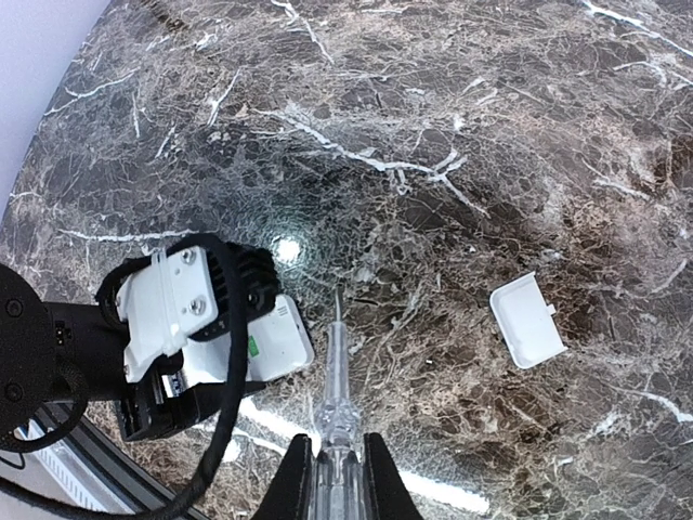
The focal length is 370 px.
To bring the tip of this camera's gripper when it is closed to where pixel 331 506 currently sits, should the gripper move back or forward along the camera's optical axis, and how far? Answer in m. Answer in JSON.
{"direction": "back", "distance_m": 0.031}

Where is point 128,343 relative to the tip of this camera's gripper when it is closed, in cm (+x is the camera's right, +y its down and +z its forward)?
(-11.2, -0.8, 8.1)

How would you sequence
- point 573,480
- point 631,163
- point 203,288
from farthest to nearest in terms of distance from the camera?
1. point 631,163
2. point 573,480
3. point 203,288

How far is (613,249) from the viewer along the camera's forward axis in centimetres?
20.9

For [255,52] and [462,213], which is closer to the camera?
[462,213]

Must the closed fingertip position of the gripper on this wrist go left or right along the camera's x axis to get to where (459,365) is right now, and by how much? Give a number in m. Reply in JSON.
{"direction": "right", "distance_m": 0.081}

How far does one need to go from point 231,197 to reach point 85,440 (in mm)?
319

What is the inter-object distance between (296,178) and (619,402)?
297mm

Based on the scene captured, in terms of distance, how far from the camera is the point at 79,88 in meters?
0.471

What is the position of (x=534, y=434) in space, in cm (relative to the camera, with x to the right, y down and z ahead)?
(13.1, 11.5, 20.3)

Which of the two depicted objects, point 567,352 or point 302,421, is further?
point 302,421

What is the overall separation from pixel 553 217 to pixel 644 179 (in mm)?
88

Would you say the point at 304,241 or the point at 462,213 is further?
the point at 304,241

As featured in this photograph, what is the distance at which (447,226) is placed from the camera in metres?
0.250

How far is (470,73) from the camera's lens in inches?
10.50

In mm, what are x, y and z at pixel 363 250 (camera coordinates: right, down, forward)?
(19, -7, 265)

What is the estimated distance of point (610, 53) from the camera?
230 millimetres

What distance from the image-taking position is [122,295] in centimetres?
17.7

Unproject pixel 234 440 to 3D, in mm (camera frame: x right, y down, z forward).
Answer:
(-81, 143, 266)

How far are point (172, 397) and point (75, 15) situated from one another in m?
0.802

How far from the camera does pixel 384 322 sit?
250mm

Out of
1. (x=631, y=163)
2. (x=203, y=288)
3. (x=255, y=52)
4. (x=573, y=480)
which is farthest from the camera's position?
(x=255, y=52)

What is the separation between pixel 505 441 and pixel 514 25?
340mm

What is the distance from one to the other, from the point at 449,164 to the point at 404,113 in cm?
5.8

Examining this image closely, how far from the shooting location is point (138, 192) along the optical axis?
355mm

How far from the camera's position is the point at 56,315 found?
0.496 ft

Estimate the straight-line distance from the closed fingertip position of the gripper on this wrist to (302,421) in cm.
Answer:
17.4
